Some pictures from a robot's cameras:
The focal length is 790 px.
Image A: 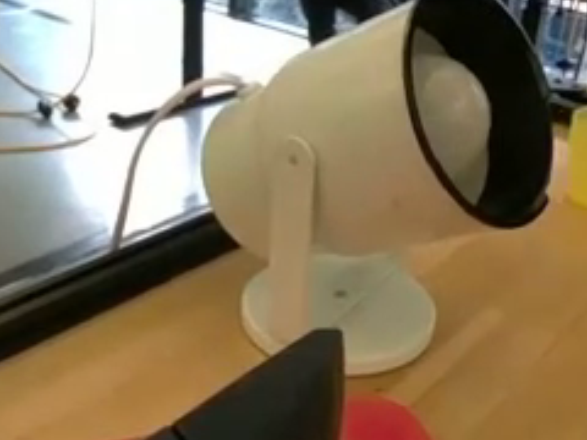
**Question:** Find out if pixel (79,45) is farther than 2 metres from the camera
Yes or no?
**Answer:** Yes.

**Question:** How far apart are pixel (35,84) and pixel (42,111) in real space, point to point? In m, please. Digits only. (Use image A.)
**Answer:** 0.28

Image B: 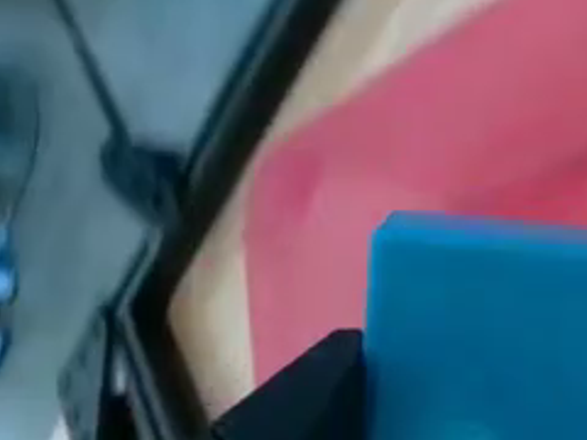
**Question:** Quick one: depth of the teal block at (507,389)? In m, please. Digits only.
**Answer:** 0.09

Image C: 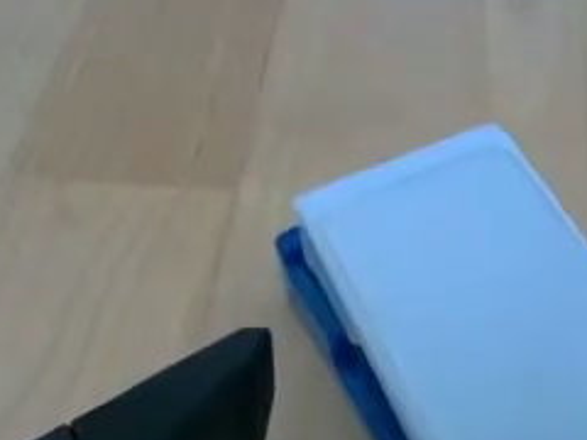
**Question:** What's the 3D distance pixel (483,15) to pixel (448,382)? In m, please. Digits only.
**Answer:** 0.12

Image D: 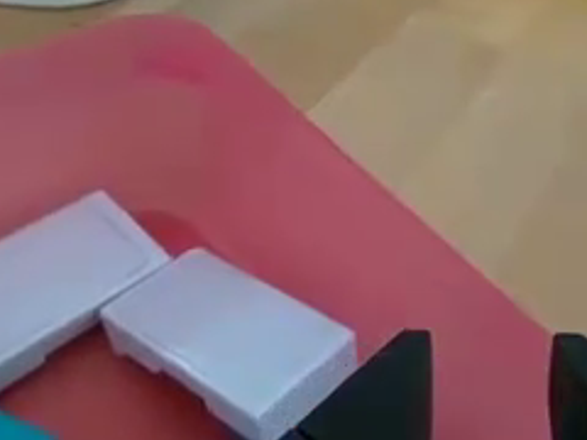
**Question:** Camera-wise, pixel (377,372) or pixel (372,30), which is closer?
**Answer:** pixel (377,372)

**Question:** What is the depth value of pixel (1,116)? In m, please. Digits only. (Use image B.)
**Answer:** 3.71

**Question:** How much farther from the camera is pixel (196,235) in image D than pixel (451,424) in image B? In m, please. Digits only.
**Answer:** 0.17

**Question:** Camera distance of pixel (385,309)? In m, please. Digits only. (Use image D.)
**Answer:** 0.25

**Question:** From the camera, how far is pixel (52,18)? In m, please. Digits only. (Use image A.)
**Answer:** 4.31

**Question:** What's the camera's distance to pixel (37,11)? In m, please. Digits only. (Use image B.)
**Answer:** 3.51

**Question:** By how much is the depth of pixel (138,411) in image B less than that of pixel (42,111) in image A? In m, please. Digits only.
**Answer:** 2.84

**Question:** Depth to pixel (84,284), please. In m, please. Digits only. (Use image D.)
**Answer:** 0.23

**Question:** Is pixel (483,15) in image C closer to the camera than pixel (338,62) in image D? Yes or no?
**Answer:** Yes.

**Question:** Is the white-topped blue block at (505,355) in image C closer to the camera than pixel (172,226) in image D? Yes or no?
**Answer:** Yes.

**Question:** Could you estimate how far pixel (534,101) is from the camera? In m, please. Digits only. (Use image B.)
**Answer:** 0.24

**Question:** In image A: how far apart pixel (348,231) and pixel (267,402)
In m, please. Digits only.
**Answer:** 0.28

